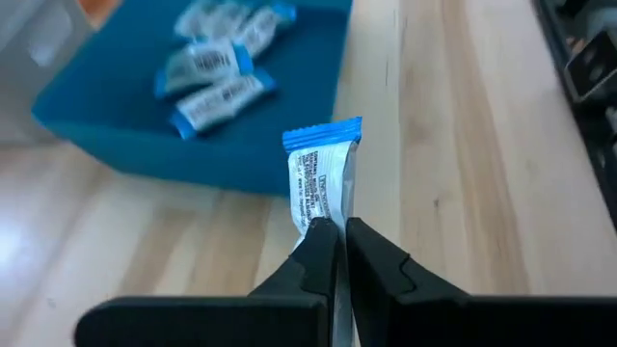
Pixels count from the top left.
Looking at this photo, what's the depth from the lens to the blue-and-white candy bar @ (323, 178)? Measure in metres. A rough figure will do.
0.11
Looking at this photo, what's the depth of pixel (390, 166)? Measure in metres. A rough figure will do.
0.24
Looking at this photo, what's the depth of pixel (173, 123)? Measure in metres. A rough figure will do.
0.25
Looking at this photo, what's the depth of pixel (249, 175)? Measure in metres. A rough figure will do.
0.20
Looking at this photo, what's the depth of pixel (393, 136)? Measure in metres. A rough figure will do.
0.25
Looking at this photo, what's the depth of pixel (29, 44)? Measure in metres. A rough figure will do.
0.22
